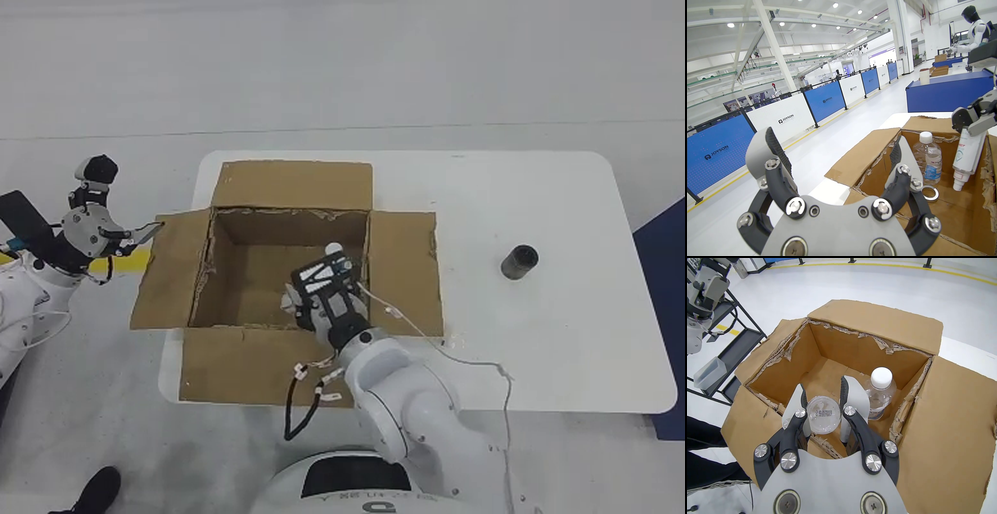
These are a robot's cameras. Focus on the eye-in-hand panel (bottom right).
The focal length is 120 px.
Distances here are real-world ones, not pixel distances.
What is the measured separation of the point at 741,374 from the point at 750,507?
3.822ft

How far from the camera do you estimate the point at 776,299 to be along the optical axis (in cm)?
209.0

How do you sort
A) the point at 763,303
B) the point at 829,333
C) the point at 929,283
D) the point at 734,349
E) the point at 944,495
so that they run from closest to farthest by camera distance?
the point at 944,495 → the point at 829,333 → the point at 734,349 → the point at 929,283 → the point at 763,303

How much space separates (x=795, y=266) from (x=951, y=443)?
4036 millimetres

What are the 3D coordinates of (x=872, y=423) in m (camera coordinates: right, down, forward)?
(0.107, 0.114, 0.325)

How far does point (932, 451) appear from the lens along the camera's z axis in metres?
0.144

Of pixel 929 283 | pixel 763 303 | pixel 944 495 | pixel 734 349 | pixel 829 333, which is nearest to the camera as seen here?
pixel 944 495

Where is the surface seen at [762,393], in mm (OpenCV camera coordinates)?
(-176, 25, 295)

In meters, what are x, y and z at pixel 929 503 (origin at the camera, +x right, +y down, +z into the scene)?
(0.116, 0.142, 0.121)

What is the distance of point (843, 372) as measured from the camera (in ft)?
1.293

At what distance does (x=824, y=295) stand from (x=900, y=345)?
7.140ft

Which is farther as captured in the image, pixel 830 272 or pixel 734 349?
pixel 830 272

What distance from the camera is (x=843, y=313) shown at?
29.4 cm

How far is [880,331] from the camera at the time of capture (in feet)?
0.811

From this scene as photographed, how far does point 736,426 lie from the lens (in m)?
0.232

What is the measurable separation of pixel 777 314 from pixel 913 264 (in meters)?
2.549

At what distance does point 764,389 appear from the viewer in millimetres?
293

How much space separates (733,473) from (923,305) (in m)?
2.422

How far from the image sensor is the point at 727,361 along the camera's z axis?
1.033 m

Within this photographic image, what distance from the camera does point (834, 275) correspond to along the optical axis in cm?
211.5

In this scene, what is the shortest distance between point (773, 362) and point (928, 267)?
300.4 centimetres

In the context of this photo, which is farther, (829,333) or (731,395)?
(731,395)

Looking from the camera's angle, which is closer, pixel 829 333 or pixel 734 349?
pixel 829 333
